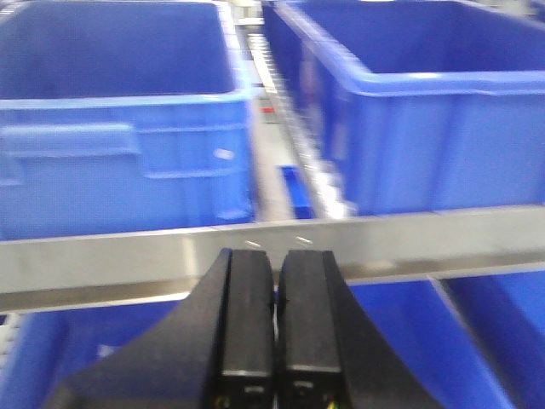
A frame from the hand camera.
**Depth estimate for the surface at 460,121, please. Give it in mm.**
411 millimetres.

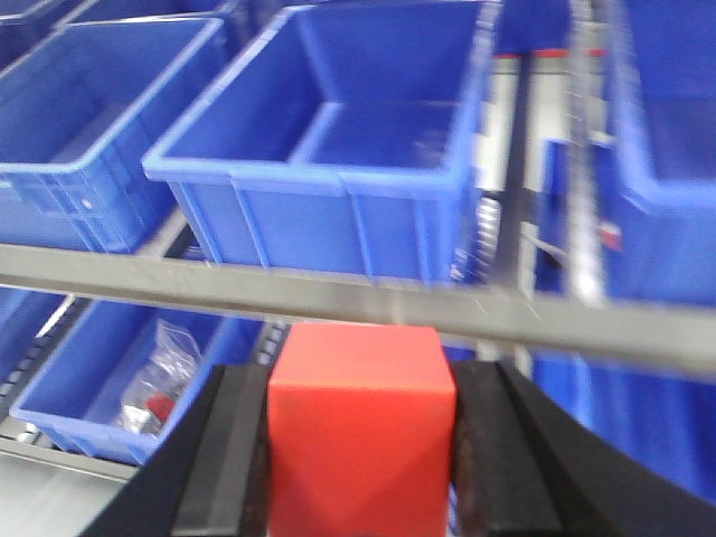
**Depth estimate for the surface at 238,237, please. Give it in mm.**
683 millimetres.

